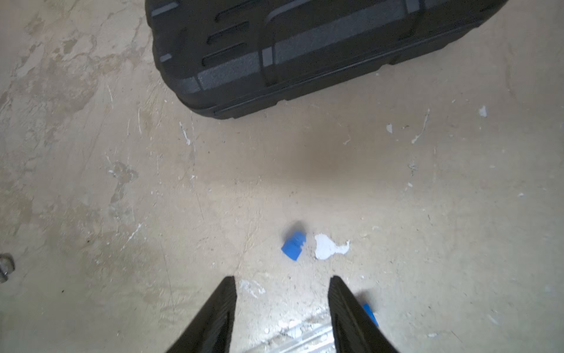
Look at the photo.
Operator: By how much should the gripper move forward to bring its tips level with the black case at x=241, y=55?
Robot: 8.3 cm
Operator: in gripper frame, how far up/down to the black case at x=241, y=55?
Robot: 9.5 cm up
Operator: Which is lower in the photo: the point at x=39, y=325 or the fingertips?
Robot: the point at x=39, y=325
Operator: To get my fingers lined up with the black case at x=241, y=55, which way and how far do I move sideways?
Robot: 2.6 cm to the left
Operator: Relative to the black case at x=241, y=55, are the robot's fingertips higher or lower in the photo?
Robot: lower
